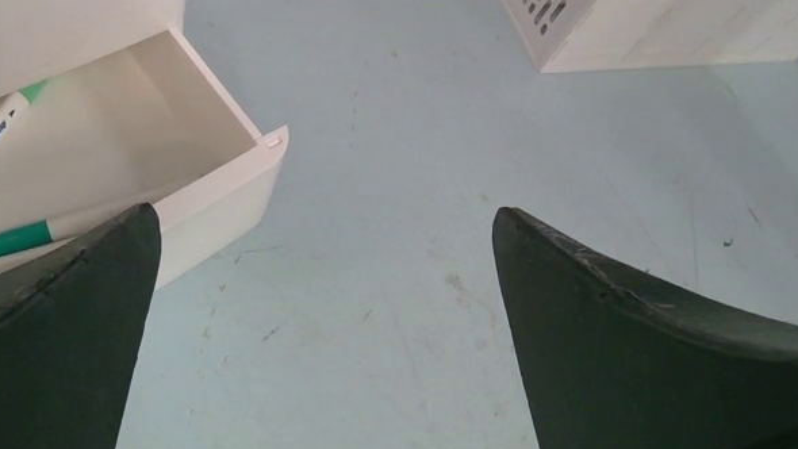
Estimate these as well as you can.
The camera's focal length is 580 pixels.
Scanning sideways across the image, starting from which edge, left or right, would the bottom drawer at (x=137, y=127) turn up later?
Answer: Right
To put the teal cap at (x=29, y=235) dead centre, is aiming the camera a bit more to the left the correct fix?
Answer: Yes
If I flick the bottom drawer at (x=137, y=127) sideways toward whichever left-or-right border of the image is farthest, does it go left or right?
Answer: Right
